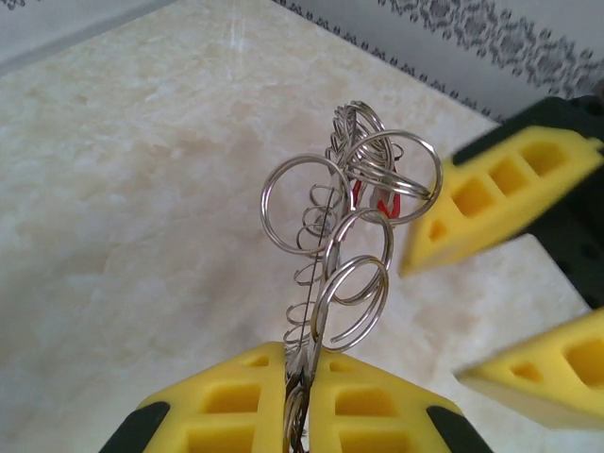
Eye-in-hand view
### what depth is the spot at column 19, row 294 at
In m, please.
approx. 0.288 meters

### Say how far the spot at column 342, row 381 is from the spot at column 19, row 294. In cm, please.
approx. 31.3 centimeters

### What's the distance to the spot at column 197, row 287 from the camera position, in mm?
approx. 320 millimeters

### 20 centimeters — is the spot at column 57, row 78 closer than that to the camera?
nope

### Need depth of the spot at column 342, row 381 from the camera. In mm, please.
approx. 72 millimeters

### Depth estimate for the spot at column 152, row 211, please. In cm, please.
approx. 35.1 centimeters

